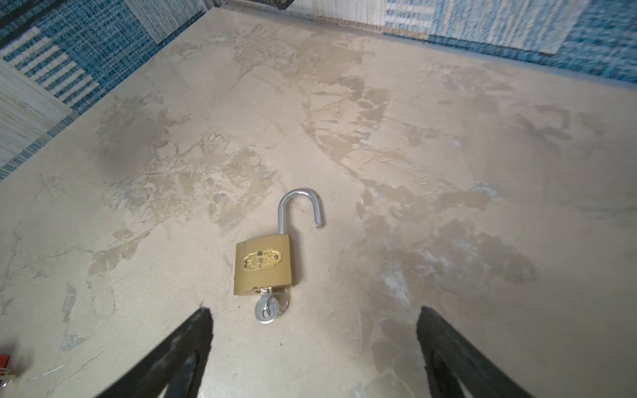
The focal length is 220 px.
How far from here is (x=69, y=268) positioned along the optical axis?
9.72 inches

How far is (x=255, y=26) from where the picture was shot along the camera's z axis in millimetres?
399

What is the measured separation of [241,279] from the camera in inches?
7.02

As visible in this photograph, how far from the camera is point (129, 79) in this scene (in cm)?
42.2

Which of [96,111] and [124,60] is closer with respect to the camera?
[96,111]

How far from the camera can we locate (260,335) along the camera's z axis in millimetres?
172

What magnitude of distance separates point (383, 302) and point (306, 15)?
41.8cm

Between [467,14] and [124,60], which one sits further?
[124,60]

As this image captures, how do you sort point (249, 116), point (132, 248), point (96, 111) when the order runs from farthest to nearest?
point (96, 111)
point (249, 116)
point (132, 248)

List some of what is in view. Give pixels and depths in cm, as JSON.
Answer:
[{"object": "key", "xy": [266, 309], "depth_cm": 17.0}, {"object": "brass padlock", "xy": [263, 265], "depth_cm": 17.8}, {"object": "desk", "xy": [447, 138], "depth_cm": 20.9}]

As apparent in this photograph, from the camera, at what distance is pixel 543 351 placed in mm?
132

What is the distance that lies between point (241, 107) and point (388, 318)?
0.925 ft

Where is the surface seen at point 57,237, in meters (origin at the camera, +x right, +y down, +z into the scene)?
(-0.315, 0.047, 0.274)

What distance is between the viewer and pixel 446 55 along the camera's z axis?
257mm

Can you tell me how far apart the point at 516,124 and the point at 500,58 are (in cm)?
10.0

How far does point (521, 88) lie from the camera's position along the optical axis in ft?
0.703

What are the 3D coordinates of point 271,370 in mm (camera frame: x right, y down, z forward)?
(-31, 116, 160)

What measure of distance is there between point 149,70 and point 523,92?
1.840 feet
